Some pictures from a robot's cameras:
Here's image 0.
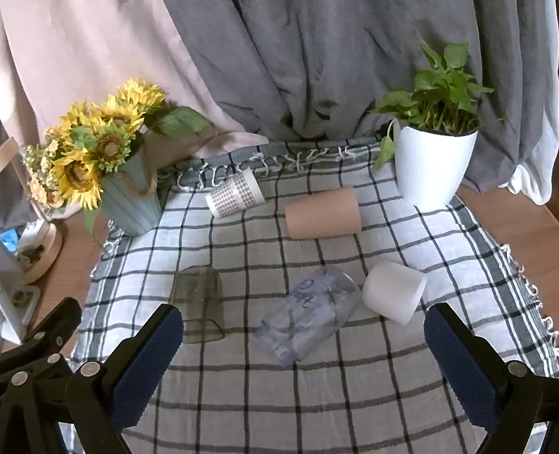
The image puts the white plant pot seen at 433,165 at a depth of 38.9 centimetres.
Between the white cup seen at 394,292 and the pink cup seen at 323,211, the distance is 16.3 centimetres.
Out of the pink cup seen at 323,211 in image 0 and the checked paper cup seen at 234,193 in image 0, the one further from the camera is the checked paper cup.
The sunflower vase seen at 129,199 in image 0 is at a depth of 47.4 centimetres.
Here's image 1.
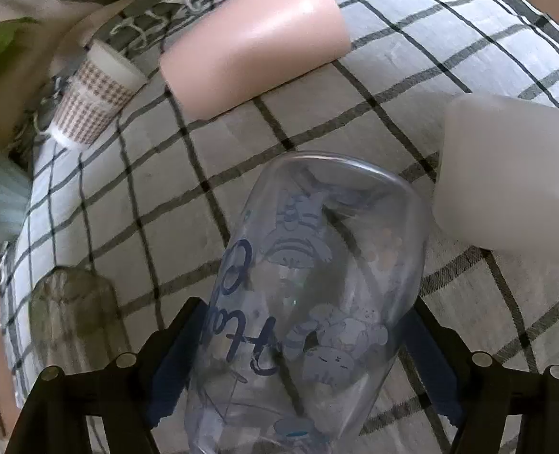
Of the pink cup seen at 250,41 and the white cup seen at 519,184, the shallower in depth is the white cup.
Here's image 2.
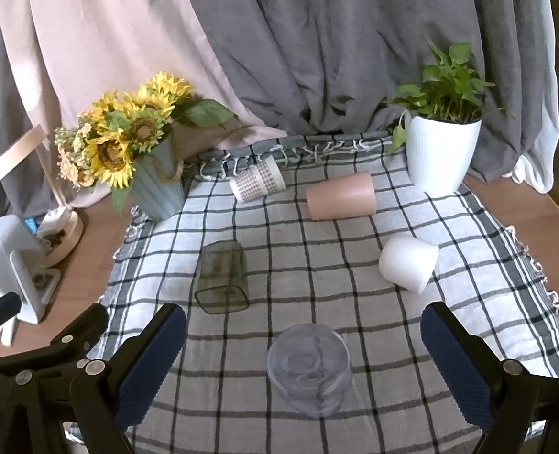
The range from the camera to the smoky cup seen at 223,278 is 36.4 centimetres.
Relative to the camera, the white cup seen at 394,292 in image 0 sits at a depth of 30.8 centimetres.
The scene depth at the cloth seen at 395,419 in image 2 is 24.8 centimetres.
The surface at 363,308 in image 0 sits 36.1 centimetres from the camera.
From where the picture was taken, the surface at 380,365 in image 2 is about 29.9 centimetres away.
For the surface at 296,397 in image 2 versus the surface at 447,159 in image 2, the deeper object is the surface at 447,159 in image 2.
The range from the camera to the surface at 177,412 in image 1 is 14.4 centimetres.
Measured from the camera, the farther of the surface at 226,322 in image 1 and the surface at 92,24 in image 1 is the surface at 92,24 in image 1.
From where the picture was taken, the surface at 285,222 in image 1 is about 7.8 centimetres away.
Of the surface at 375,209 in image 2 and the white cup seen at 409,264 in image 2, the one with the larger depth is the surface at 375,209 in image 2.
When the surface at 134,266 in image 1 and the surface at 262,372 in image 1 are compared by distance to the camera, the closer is the surface at 262,372 in image 1.
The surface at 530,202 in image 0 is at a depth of 42.7 centimetres.
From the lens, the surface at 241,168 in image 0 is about 59.4 centimetres away.
